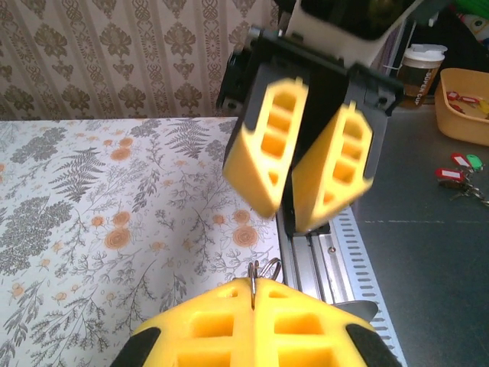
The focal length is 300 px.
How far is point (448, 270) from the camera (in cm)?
43.3
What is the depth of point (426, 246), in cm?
46.1
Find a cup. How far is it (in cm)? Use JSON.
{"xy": [423, 59], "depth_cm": 66.5}
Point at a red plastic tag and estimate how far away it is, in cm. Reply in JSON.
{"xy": [444, 173], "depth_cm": 56.6}
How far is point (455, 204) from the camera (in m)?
0.520
